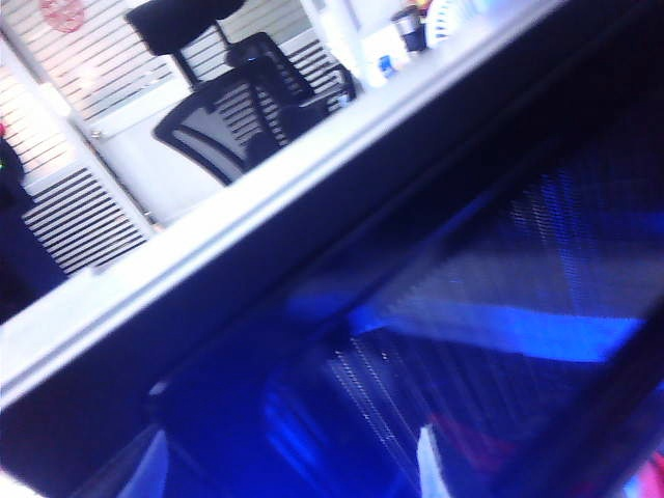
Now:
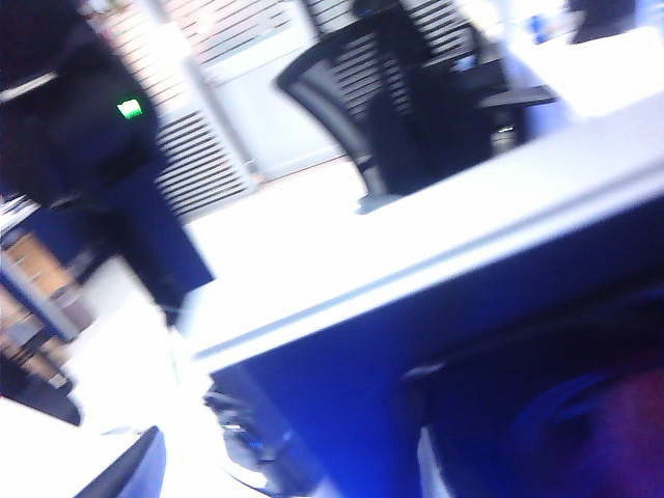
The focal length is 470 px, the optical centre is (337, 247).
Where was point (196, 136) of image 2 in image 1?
[86, 193]
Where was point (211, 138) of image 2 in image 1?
[102, 194]
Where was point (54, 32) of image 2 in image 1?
moved
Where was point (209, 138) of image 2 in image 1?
[100, 194]
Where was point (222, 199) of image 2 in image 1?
[124, 253]
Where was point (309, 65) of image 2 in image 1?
[189, 113]
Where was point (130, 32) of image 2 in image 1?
[4, 96]
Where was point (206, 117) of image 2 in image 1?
[95, 173]
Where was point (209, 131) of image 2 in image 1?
[99, 186]
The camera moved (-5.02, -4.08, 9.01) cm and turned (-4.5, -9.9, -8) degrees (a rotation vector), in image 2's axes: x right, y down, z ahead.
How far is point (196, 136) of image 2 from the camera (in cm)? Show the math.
Match in image 1: (86, 193)
Lens distortion: small
Corrected for the turn = (86, 193) rotated by (4.5, 9.9, 8) degrees = (191, 133)
Parallax in x = 191 − 196 = -5 px, too small to triangulate
Depth by eye ≈ 303.3 cm
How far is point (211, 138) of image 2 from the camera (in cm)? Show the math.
Match in image 1: (102, 194)
Lens distortion: small
Corrected for the turn = (102, 194) rotated by (4.5, 9.9, 8) degrees = (205, 136)
Parallax in x = 205 − 211 = -6 px, too small to triangulate
Depth by eye ≈ 307.2 cm
